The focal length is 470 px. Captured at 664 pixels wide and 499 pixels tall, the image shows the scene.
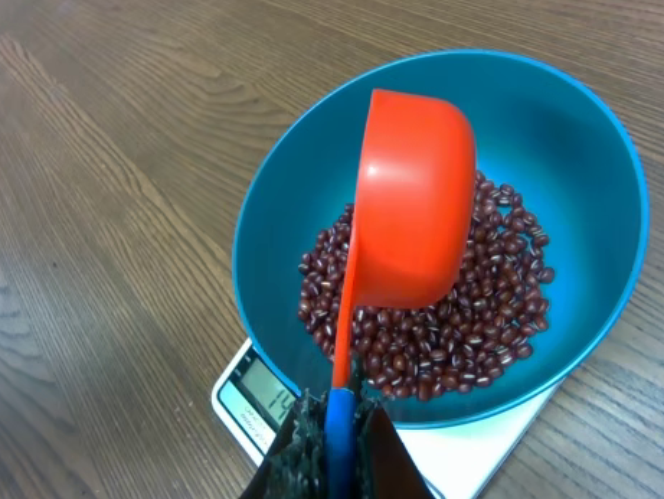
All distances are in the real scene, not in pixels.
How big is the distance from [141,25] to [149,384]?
0.449 m

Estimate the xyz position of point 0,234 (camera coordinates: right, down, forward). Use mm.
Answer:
(-342, -16, 495)

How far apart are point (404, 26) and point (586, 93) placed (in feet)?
0.833

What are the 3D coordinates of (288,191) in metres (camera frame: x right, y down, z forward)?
(-0.022, -0.031, 0.248)

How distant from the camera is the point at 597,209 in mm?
190

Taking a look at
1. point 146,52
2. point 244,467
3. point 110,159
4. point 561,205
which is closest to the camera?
point 561,205

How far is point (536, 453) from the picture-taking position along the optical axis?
0.224 meters

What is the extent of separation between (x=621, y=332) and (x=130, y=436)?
0.312m

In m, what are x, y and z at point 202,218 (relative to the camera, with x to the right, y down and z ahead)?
(-0.105, -0.025, 0.387)

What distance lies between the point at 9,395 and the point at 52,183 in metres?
0.219

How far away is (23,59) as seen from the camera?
66.4cm

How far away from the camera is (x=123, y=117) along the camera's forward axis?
0.500 metres

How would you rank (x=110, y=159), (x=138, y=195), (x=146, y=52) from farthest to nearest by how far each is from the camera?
(x=146, y=52)
(x=110, y=159)
(x=138, y=195)

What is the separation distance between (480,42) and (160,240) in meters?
0.300

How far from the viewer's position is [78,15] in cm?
65.9

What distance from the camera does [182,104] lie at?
0.467m

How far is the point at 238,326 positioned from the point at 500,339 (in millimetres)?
186

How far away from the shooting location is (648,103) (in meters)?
0.278

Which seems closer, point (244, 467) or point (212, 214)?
point (244, 467)

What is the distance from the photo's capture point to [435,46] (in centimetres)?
36.9

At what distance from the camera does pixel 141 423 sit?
32.4 centimetres

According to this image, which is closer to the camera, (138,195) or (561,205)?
(561,205)
